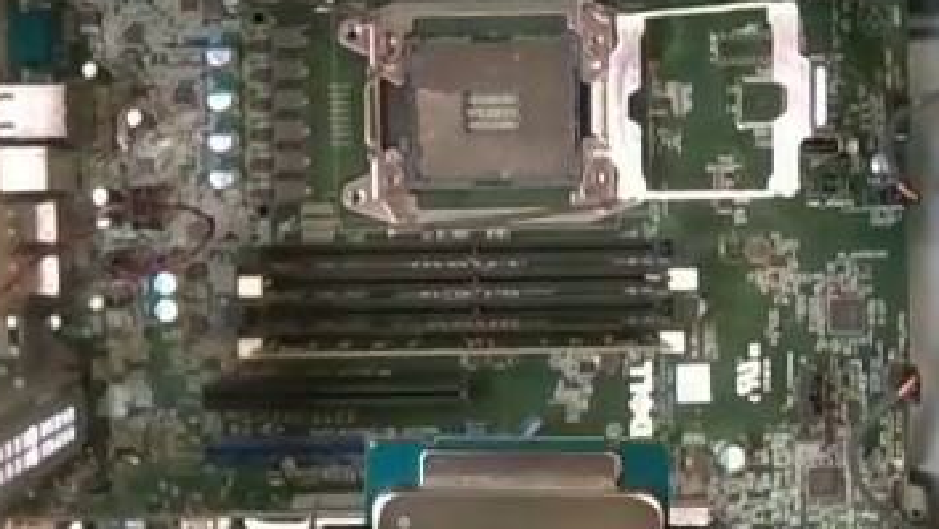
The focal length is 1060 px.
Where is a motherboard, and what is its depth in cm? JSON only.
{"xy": [482, 139], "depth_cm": 35.8}
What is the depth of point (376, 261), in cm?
35.9
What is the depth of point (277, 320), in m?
0.35
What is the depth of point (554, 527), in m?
0.15
